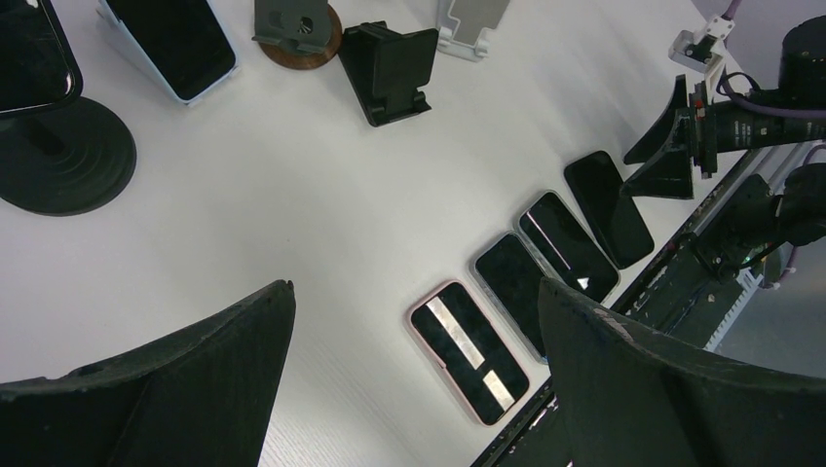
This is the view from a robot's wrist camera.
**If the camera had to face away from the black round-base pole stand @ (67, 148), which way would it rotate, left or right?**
Right

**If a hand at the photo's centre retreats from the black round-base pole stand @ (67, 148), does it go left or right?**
Right

